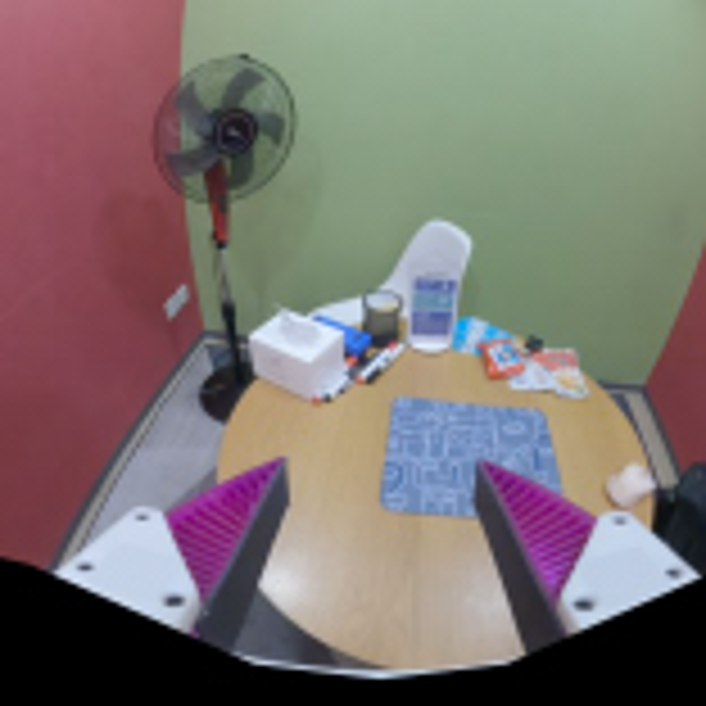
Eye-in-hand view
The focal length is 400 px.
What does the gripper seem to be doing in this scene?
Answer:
Reaching over a table, jaws open
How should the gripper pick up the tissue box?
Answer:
Gently by its sides, without crushing it
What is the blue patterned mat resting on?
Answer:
The blue patterned mat is on the round wooden table.
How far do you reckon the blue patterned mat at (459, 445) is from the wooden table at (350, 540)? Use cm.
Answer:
~25.4 cm
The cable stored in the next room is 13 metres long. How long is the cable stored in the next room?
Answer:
The cable is 13 metres long.
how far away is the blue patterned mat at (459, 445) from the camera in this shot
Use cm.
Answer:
Looks like 65.3 cm.
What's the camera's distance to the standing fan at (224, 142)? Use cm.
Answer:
Close to 92.8 cm.
